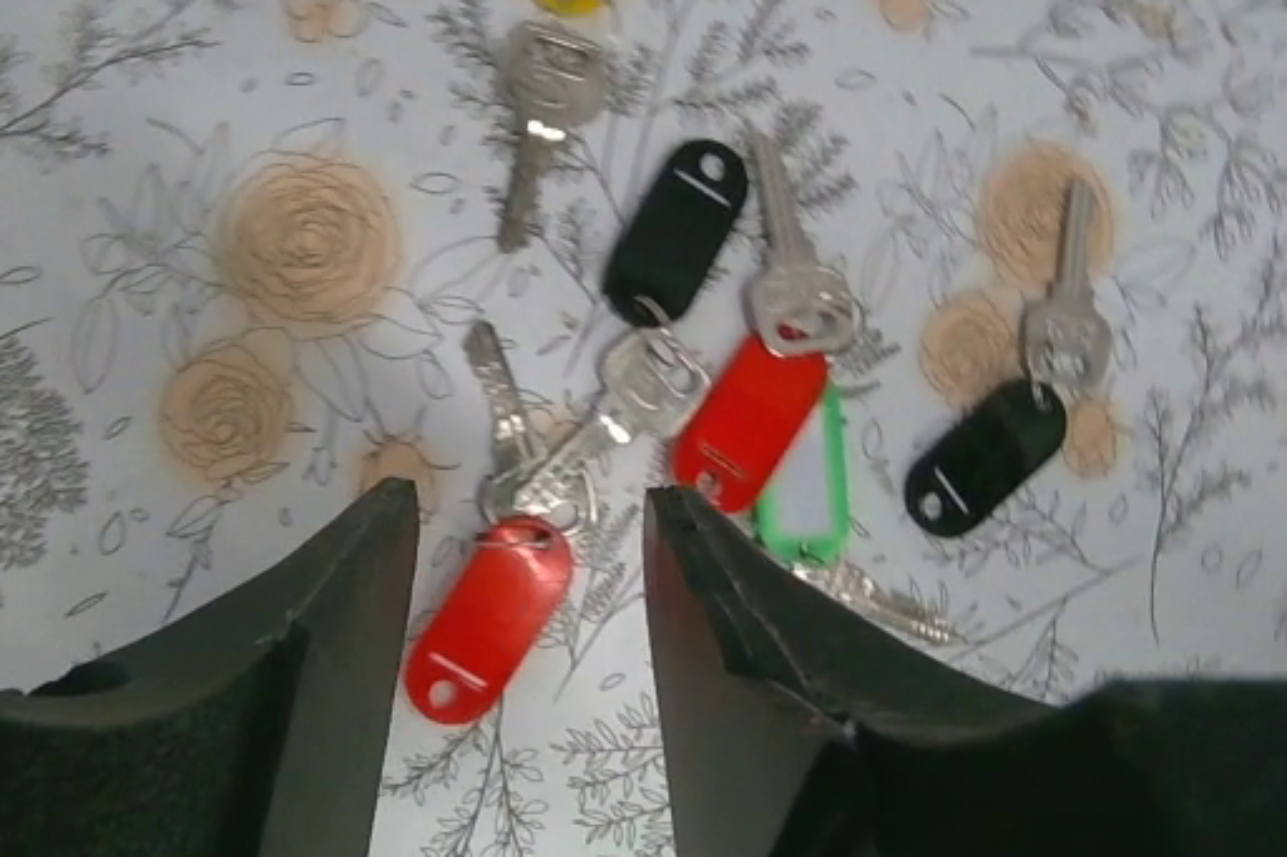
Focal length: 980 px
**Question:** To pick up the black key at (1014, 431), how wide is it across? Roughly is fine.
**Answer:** about 0.02 meters

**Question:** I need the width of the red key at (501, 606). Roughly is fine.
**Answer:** about 0.02 meters

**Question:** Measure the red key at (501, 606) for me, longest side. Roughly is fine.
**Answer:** about 0.05 meters

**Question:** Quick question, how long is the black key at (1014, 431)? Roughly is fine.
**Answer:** about 0.05 meters

